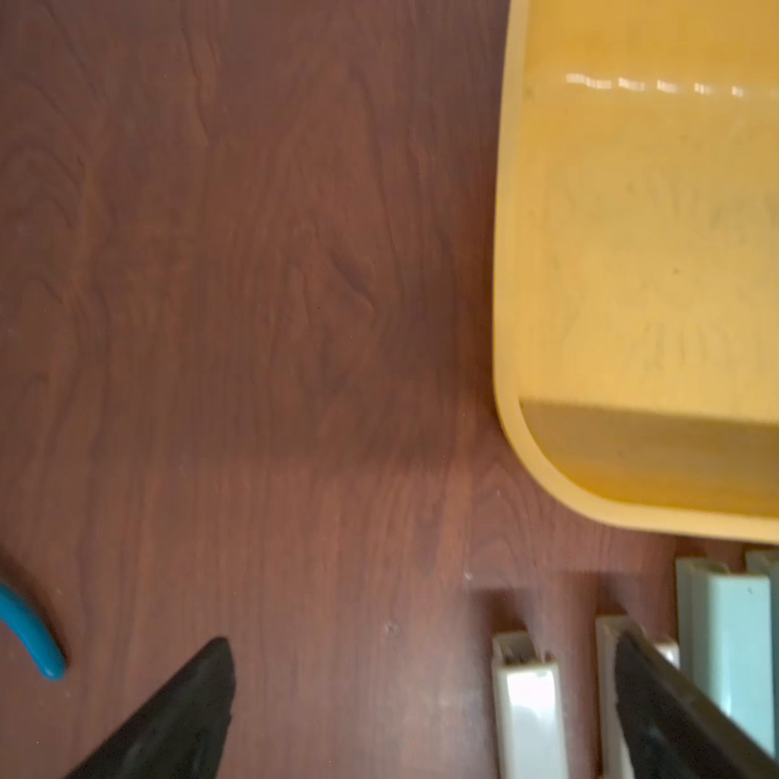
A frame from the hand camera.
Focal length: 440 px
Are you pointing at the beige bars at pixel (527, 682) closely enough that the miss is under 44mm?
(a) No
(b) Yes
Answer:
a
Tell me how much farther the gripper must advance to line up with the beige bars at pixel (527, 682).
(a) 180mm
(b) 46mm
(c) 91mm
(d) 355mm
Answer:
b
